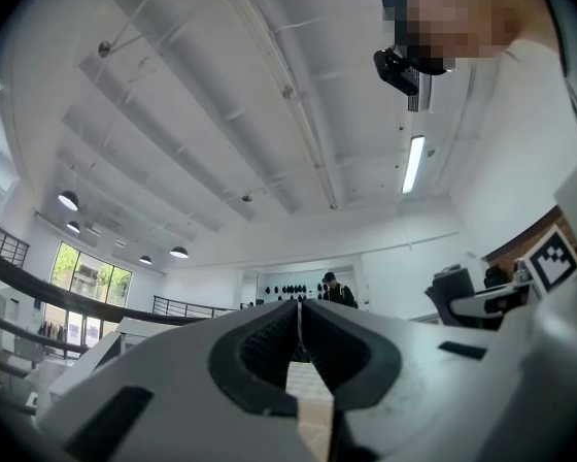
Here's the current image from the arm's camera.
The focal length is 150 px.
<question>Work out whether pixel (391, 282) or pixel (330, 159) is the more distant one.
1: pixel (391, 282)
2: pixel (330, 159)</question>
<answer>1</answer>
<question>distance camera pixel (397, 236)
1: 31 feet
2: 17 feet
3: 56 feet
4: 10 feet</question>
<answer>4</answer>
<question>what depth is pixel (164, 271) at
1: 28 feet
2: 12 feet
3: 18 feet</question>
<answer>3</answer>
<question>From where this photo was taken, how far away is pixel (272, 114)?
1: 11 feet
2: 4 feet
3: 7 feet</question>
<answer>3</answer>
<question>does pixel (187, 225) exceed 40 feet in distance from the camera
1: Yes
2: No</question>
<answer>2</answer>
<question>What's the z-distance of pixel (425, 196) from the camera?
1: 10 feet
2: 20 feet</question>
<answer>1</answer>
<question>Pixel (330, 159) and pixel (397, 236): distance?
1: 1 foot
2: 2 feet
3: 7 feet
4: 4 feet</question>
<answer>3</answer>
